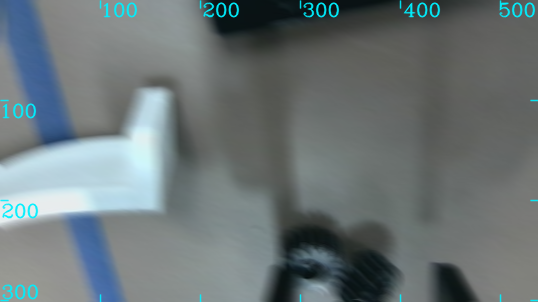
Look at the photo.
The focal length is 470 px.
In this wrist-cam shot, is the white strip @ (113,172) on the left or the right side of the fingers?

left

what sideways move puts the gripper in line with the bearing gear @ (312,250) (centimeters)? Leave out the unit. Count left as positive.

1.8

